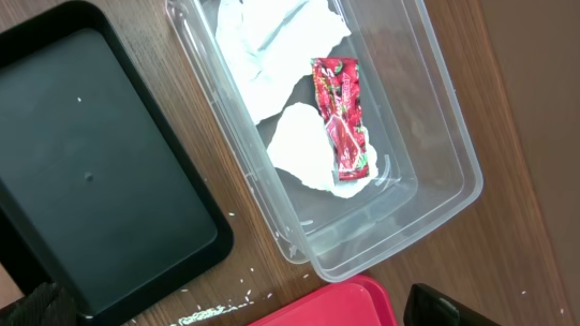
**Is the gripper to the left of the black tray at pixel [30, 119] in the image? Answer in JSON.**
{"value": false}

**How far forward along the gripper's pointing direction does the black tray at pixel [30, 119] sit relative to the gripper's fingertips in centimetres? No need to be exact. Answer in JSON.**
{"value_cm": 25}

